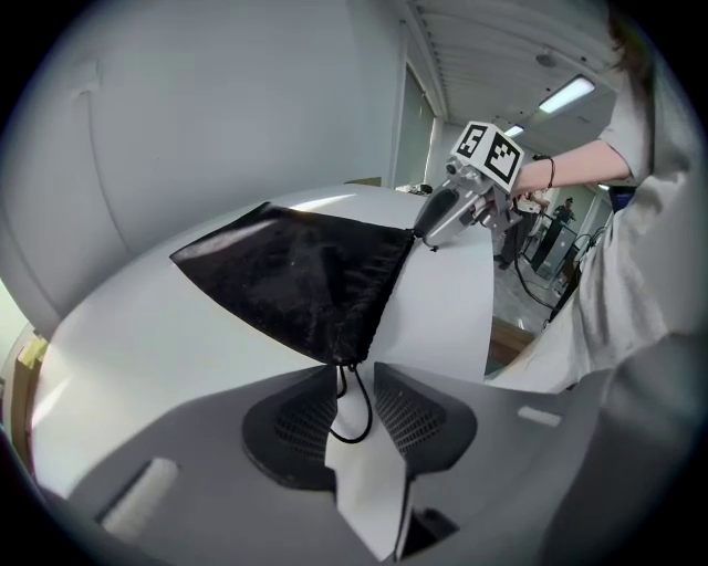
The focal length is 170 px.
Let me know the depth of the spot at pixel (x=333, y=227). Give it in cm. 28.8 centimetres
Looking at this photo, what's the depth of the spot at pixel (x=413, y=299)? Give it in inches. 6.8 inches
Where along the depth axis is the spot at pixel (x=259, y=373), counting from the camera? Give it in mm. 107 millimetres
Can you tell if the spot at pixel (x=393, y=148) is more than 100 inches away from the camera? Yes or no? No
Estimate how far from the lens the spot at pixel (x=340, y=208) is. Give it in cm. 38.8 centimetres
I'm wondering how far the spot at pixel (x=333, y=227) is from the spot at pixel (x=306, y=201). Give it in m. 0.215 metres
